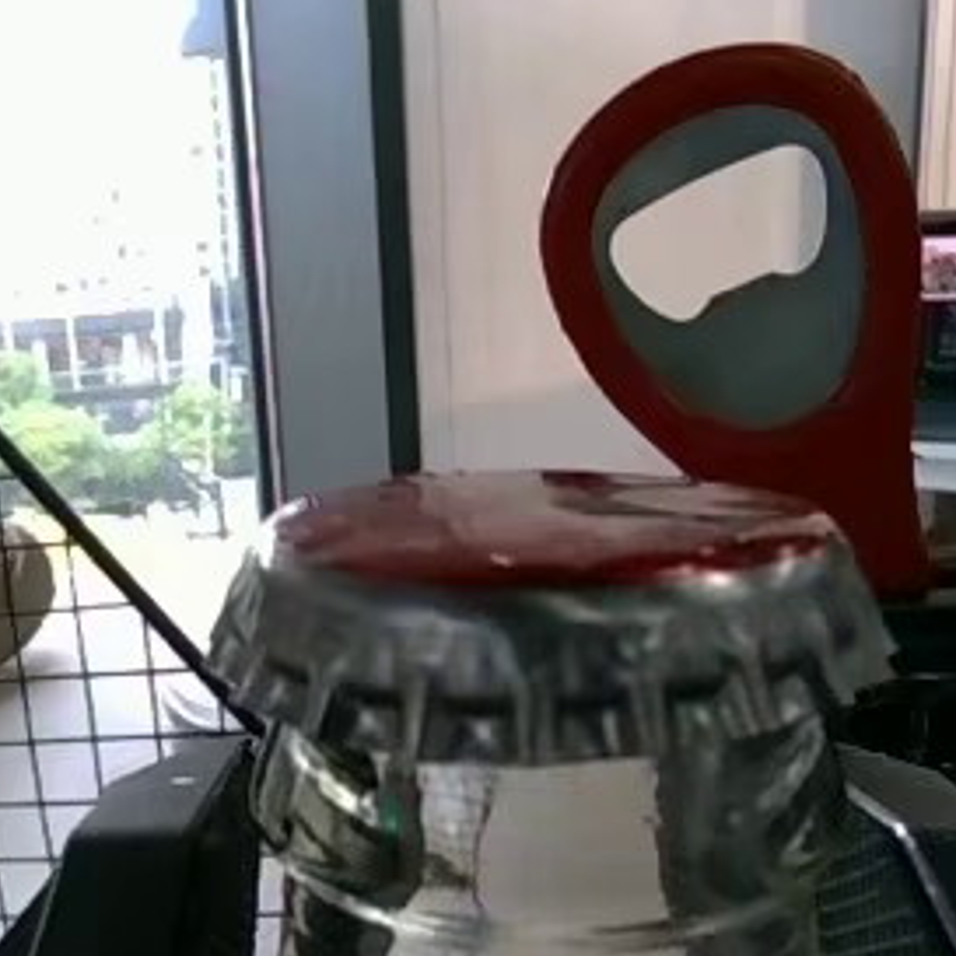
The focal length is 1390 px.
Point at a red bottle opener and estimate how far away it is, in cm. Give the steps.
Position in the image: (779, 386)
Edge pixels: (563, 325), (917, 318)
Apparent span = √((917 - 563)² + (325 - 318)²) = 354 px
Real span ≈ 3.7 cm
Depth = focal length · real span / apparent span = 1390 · 3.7 / 354 = 14.5 cm
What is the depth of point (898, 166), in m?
0.14
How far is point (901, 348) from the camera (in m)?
0.14
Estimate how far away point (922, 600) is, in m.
0.16
